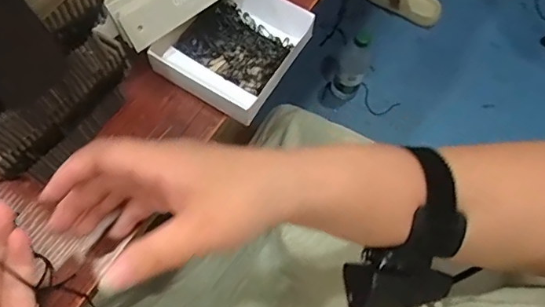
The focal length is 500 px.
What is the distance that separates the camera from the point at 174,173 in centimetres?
27.2

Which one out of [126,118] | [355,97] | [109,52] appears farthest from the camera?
[355,97]

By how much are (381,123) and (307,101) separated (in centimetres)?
19.2

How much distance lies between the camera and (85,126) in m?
0.371

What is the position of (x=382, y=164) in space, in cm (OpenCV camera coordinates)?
(6.5, 0.5, 30.8)

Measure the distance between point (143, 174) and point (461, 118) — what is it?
46.39 inches

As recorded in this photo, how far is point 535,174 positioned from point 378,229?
0.387 ft

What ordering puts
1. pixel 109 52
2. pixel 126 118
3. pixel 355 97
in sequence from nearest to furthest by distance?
pixel 109 52, pixel 126 118, pixel 355 97

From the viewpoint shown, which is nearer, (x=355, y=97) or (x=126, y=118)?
(x=126, y=118)

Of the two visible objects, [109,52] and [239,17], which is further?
[239,17]

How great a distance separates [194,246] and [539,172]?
23.3 centimetres

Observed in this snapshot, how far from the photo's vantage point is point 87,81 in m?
0.329

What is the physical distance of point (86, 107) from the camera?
35.0 cm

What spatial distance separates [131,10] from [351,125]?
0.951 m

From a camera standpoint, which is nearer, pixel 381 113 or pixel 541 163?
pixel 541 163

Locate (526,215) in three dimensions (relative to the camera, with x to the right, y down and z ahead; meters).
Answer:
(0.167, 0.039, 0.349)

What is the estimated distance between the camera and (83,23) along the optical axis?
285mm

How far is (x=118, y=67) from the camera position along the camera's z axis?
0.348 metres

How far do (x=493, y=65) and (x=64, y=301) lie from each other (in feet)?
4.167

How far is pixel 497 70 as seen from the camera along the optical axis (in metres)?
1.331

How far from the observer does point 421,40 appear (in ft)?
4.478

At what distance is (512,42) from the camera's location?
1.333 meters

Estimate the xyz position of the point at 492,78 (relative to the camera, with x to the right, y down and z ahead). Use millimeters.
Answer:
(573, -202, 1332)
